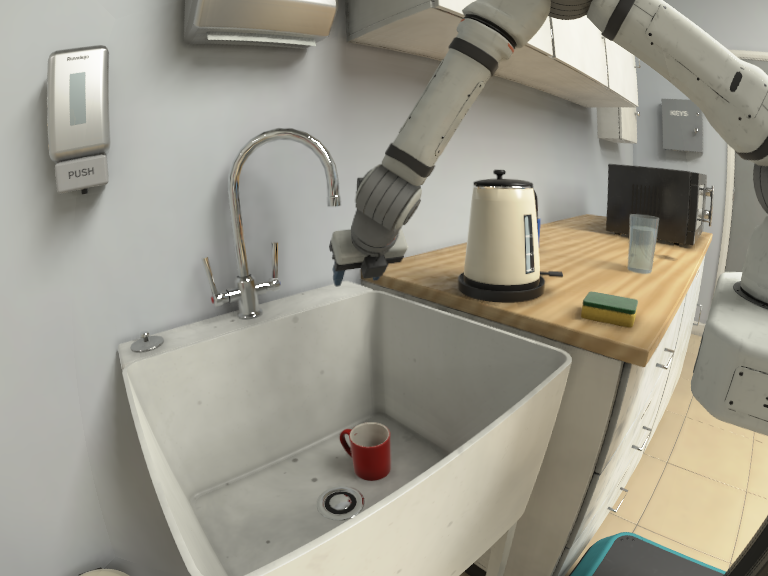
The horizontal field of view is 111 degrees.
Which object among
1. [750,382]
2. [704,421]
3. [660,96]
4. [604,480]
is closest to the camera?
[750,382]

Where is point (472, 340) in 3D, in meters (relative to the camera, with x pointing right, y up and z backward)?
(0.159, -0.094, -0.697)

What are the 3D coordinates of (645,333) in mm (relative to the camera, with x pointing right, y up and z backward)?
(422, -73, -544)

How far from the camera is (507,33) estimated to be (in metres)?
0.371

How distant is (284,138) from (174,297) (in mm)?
376

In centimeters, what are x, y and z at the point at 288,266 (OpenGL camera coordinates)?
(-21.4, 4.8, -87.3)

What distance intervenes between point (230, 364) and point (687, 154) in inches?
116.38

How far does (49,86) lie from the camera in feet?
1.334

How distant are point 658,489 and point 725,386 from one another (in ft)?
4.306

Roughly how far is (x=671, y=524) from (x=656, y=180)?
122.7 centimetres

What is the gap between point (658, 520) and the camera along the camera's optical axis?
1.004 meters

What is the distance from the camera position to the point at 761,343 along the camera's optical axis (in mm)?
256

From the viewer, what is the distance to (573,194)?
5.785ft

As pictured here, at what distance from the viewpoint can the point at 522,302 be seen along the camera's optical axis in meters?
0.714

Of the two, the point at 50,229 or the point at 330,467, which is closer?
the point at 50,229

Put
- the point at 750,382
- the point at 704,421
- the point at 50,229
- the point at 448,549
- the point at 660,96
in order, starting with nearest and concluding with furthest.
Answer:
1. the point at 750,382
2. the point at 448,549
3. the point at 50,229
4. the point at 704,421
5. the point at 660,96

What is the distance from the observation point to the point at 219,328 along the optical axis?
28.04 inches

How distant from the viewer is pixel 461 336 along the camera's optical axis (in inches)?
28.17

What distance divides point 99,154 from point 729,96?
2.880 ft

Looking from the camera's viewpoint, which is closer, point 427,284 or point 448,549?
point 448,549

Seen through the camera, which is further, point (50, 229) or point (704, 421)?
point (704, 421)

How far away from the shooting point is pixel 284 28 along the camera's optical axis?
2.092 ft

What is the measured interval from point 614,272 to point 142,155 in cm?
106.9
